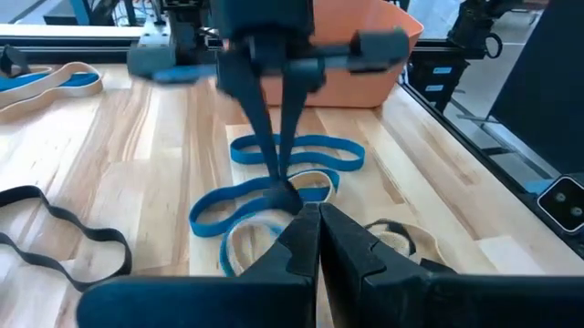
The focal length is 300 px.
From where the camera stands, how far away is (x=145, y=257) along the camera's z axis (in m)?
0.241

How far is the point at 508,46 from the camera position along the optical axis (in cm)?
325.4

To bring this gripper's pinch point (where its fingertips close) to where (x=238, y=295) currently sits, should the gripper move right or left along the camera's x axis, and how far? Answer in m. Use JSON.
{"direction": "left", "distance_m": 0.017}

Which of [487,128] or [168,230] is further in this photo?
[487,128]

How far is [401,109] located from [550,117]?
177.9 centimetres

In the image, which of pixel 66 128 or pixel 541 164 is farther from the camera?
pixel 541 164

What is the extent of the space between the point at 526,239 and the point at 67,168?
476 mm

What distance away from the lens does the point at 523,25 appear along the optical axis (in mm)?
3183

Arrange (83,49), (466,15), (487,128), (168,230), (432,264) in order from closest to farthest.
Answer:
(432,264), (168,230), (83,49), (466,15), (487,128)

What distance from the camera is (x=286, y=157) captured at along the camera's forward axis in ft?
0.693

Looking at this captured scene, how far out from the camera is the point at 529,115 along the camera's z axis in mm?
1790

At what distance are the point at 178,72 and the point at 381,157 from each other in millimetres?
262

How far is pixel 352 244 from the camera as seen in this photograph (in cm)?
7.2

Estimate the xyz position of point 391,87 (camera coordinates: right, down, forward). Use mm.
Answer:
(143, -115, 433)

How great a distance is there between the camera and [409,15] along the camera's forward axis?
43.4 centimetres

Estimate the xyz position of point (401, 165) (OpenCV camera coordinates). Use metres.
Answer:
(0.132, -0.001, 0.361)

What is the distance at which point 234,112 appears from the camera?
1.358 feet

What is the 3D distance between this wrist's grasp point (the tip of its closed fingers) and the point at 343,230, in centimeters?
2.9

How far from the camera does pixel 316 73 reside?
0.631ft

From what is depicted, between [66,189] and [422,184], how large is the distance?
37.4cm

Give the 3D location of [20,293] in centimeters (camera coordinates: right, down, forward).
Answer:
(-19.7, 9.2, 21.1)

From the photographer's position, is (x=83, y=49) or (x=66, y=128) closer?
(x=66, y=128)

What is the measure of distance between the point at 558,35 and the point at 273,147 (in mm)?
2147

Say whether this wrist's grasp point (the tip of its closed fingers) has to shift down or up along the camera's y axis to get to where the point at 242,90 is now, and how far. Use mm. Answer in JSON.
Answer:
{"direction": "up", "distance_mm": 68}

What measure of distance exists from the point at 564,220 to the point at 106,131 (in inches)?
20.14

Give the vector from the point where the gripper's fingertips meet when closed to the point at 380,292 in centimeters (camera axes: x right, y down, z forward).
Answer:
(0.5, 0.3, -5.8)

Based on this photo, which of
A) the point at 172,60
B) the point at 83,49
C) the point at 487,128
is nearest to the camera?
the point at 172,60
